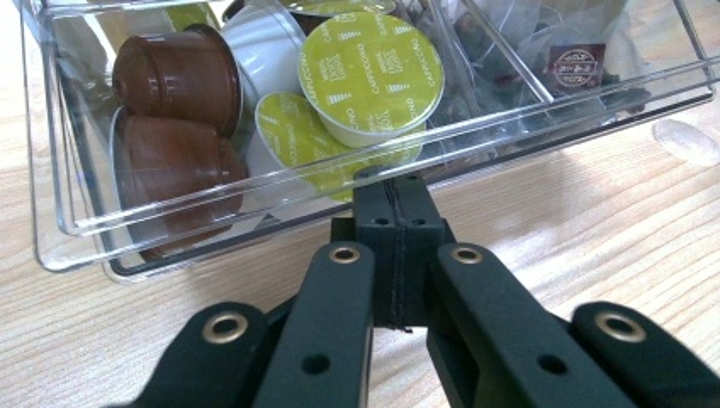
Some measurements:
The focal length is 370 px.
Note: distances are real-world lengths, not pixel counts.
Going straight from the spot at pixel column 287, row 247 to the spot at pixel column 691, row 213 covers twenty-five centimetres.
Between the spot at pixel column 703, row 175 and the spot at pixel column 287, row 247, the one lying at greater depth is the spot at pixel column 703, row 175.
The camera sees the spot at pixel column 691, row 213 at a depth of twenty-three centimetres.
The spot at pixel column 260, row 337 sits six centimetres from the camera.
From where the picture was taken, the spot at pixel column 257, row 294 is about eighteen centimetres away.
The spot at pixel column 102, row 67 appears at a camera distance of thirteen centimetres.
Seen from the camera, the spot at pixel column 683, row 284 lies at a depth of twenty centimetres.
